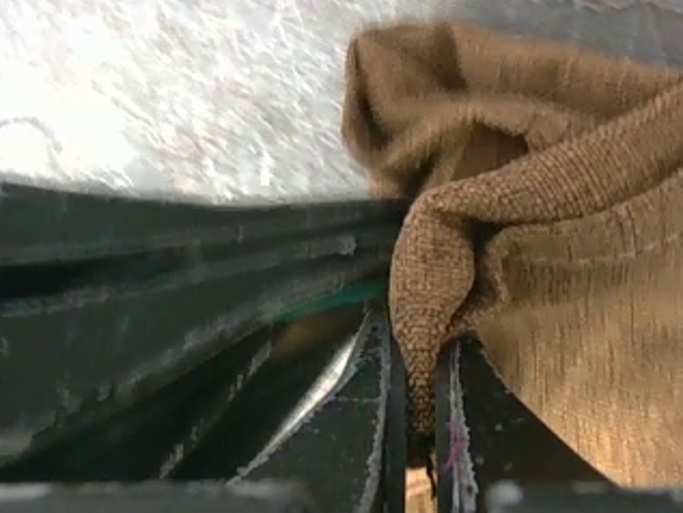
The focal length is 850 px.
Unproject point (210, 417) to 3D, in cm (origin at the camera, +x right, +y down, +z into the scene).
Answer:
(-2.0, 2.4, 13.4)

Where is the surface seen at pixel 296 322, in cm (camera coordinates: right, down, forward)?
(-0.7, 1.0, 13.3)

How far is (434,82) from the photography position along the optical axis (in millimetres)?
151

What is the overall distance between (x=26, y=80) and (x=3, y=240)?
0.236 meters

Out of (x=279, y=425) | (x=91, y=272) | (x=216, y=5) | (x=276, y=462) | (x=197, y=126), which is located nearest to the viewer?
(x=276, y=462)

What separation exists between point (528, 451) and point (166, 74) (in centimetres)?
19.2

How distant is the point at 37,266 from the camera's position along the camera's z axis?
0.109 meters

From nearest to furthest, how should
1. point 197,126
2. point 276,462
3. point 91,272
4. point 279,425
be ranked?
point 276,462, point 91,272, point 279,425, point 197,126

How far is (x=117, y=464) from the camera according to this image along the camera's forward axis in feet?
0.425

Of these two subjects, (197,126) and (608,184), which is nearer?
(608,184)

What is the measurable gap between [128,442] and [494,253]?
0.061 metres

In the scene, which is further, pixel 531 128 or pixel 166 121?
pixel 166 121

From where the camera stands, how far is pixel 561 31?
5.75 inches

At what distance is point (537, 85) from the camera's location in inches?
5.52

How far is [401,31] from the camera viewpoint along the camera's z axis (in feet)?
0.501

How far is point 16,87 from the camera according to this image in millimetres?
332

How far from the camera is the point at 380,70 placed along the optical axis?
15.2cm

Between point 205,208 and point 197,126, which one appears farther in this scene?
point 197,126

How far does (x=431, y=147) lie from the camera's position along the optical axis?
5.53 inches

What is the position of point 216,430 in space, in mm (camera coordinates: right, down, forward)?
(-20, 29, 145)

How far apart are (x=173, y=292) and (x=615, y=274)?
6.6 centimetres

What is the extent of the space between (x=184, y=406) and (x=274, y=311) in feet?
0.076

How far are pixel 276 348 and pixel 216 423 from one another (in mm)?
18
